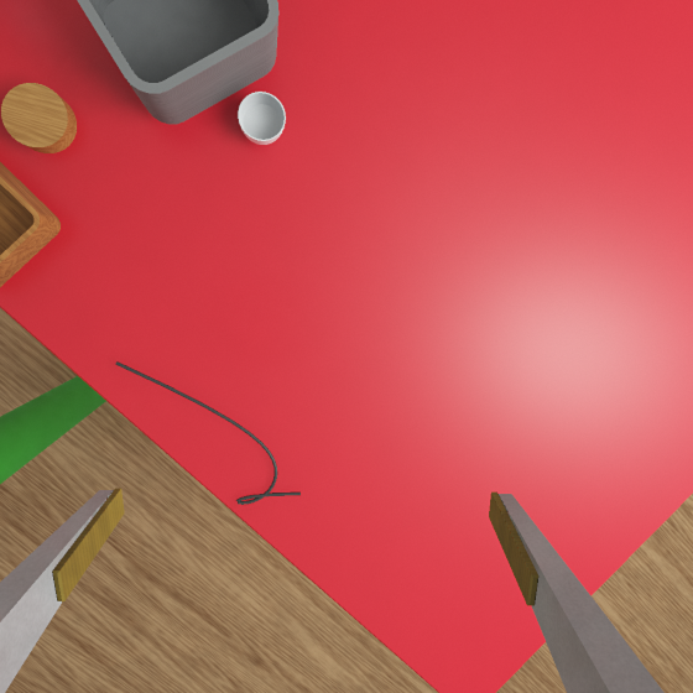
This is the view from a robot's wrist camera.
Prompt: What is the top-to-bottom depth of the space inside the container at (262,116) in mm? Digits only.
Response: 23

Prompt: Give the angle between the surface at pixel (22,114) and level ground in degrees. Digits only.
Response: 0

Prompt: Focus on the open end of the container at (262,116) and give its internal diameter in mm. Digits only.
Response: 39

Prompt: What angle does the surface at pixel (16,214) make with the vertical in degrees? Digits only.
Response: 90

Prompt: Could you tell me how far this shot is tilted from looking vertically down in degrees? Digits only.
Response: 12

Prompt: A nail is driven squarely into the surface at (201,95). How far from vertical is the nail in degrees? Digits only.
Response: 90

